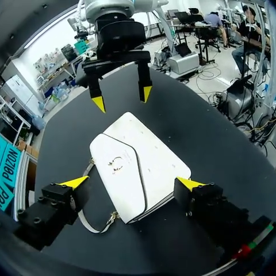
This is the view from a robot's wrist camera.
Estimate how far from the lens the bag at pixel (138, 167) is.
approximately 7.6 inches

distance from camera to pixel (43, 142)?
approximately 19.9 inches

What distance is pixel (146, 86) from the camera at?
approximately 9.3 inches

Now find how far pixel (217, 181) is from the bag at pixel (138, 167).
approximately 6.0 inches

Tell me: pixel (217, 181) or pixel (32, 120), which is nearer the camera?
pixel (217, 181)

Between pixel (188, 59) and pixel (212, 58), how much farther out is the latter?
approximately 13.3 inches

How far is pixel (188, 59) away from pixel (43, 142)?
approximately 76.7 inches

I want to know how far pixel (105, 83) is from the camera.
approximately 22.9 inches

